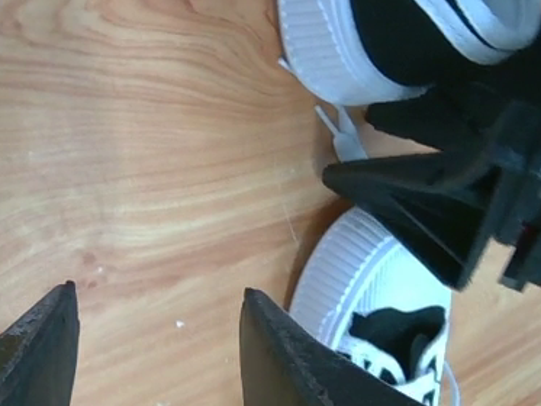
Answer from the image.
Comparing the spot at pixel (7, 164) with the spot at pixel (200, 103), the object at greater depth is the spot at pixel (200, 103).
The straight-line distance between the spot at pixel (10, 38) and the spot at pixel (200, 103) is 8.4 centimetres.
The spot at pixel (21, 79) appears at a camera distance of 21.3 centimetres.
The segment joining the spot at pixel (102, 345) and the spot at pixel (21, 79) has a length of 11.5 centimetres.
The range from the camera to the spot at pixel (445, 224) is 27.3 centimetres.
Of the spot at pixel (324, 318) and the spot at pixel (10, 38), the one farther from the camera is the spot at pixel (324, 318).
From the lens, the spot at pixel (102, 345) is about 25.7 centimetres away.
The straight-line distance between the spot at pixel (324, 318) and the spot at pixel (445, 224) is 6.9 centimetres.
